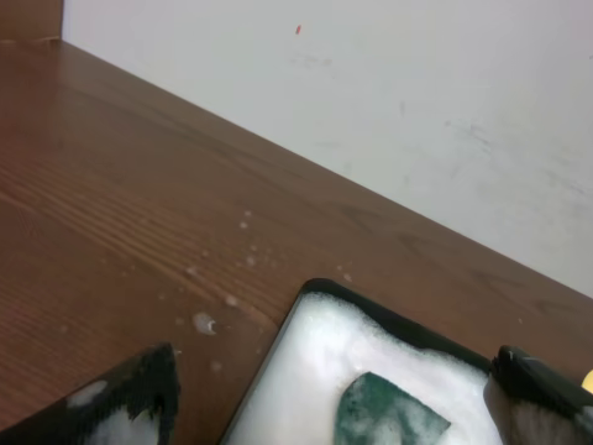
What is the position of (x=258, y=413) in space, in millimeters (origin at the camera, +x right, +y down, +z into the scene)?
(-21, 111, 236)

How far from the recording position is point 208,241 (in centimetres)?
39.1

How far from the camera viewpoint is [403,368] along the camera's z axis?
294 millimetres

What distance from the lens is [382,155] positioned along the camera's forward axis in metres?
0.578

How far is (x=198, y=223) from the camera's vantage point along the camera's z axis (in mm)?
409

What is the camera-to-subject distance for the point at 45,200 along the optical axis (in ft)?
1.194

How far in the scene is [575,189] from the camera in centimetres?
52.6

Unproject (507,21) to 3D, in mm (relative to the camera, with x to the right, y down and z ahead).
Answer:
(256, -244, 462)

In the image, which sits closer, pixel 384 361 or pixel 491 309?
pixel 384 361

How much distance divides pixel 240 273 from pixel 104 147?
0.738 ft

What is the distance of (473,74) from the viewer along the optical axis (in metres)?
0.497

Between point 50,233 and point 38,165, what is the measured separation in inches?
3.98

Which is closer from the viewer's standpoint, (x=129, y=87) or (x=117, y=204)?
(x=117, y=204)

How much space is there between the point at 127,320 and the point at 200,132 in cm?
34.1

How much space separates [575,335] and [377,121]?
384 millimetres

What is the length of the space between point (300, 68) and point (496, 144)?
0.289 metres

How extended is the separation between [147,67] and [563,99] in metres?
0.585

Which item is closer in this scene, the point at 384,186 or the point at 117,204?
the point at 117,204

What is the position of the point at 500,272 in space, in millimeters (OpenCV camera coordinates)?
(292, 71, 545)

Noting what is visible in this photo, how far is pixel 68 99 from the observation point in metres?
0.521

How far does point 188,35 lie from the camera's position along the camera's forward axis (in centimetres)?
58.1
